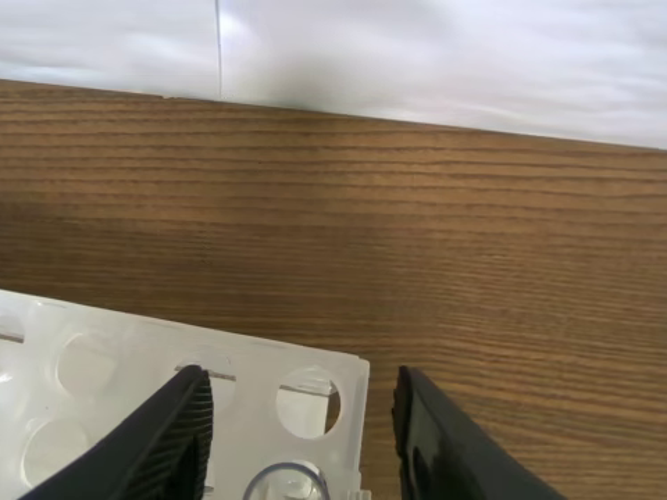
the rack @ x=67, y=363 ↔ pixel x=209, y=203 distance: 14 centimeters.
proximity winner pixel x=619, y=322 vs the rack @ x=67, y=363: The rack @ x=67, y=363.
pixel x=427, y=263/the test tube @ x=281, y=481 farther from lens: Pixel x=427, y=263.
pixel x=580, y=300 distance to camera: 26 centimeters.
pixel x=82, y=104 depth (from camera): 25 centimeters.
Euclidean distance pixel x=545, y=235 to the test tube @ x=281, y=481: 22 centimeters.
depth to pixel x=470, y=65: 25 centimeters.
